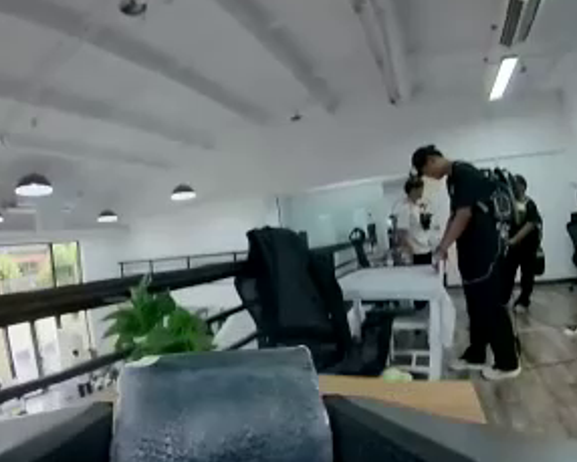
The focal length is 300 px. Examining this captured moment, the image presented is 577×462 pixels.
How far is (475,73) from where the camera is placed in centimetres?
449.5

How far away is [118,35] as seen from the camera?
2848 millimetres

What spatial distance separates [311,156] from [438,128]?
238.9 cm

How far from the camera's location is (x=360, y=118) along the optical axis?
5774 mm

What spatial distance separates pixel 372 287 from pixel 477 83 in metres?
4.871

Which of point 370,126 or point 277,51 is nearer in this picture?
point 277,51

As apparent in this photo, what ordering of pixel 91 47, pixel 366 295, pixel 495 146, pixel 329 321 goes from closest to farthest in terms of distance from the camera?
pixel 329 321, pixel 366 295, pixel 91 47, pixel 495 146

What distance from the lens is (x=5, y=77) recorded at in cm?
265.8

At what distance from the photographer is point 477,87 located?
4.948 m

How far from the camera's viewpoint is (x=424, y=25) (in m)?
3.310

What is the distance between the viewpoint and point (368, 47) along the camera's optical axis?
3.953 metres

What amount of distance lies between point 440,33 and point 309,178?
3412 mm

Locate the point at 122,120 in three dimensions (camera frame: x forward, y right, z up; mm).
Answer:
(4518, -2713, 1943)

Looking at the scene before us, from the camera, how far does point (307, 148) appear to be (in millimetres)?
6164

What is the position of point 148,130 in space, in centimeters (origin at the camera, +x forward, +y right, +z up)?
(505.3, -247.3, 189.5)

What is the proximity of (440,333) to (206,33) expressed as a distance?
3.792 meters

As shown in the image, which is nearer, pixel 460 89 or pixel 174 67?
pixel 174 67

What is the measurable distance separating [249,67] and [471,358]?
438.3 cm

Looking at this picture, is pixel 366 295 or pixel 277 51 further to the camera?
pixel 277 51

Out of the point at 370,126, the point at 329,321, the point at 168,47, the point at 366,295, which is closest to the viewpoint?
the point at 329,321

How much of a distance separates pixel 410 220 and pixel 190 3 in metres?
3.405

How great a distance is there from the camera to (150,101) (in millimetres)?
4504

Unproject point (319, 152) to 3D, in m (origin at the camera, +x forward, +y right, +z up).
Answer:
(6.085, 0.637, 1.551)
